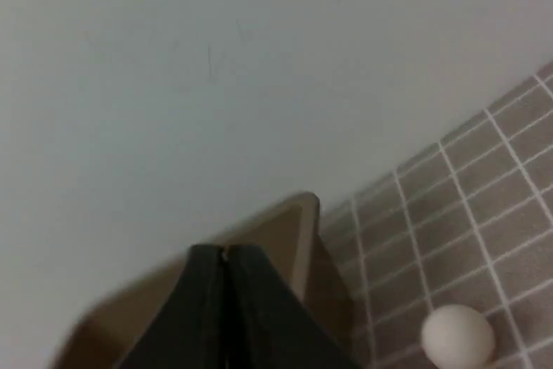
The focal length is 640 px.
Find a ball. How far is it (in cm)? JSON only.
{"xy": [455, 334], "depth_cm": 38.1}
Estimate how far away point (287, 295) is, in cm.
9.5
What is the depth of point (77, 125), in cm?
60.9
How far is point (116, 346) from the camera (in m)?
0.626
